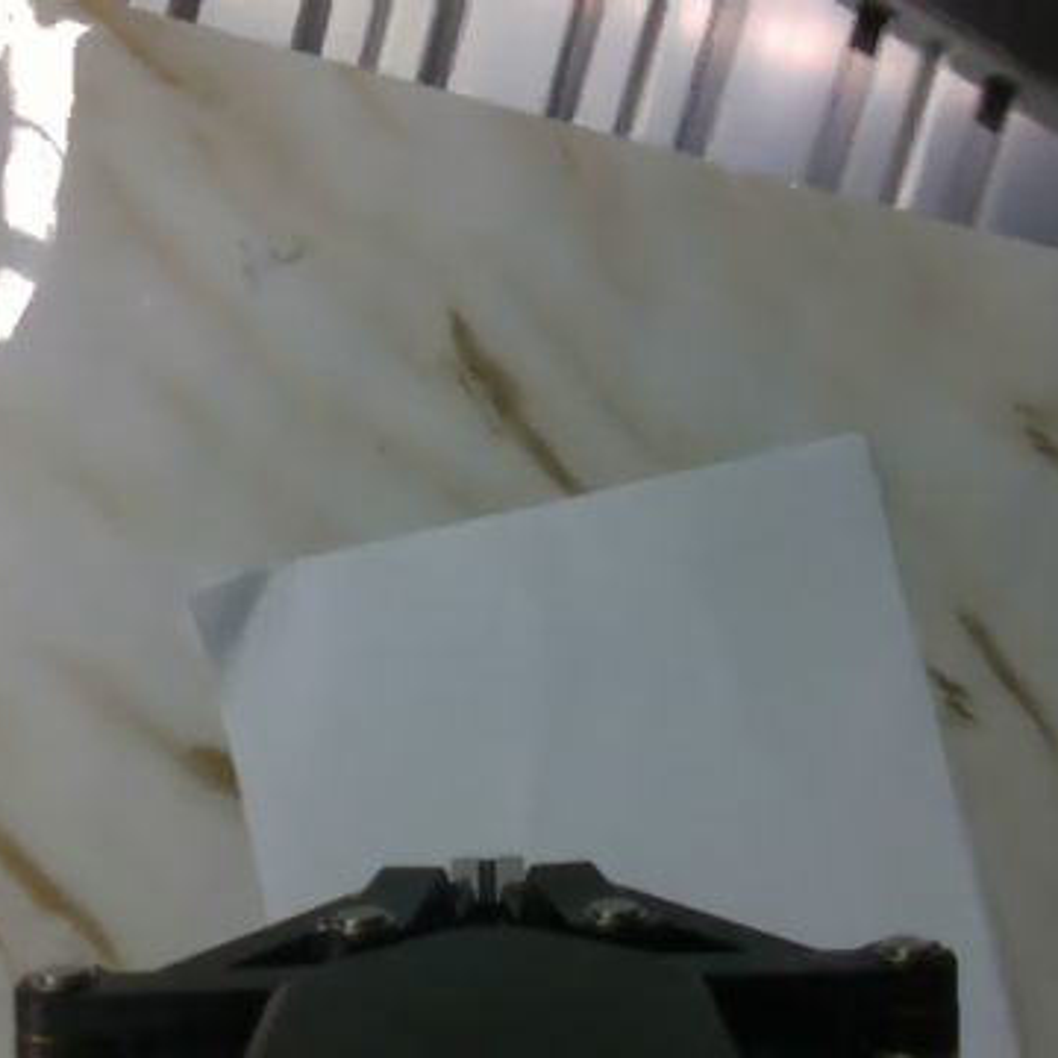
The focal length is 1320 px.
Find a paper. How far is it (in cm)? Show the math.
Pixel: (598, 677)
Endpoints: (266, 896), (939, 743)
Apparent size = sqrt((939 - 266)^2 + (896 - 743)^2) = 690 px
True size ≈ 20.8 cm
Depth = focal length * true size / apparent size = 1320 * 20.8 / 690 = 39.8 cm
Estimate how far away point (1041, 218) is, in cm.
38.1
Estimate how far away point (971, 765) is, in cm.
38.6
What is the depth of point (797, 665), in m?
0.390
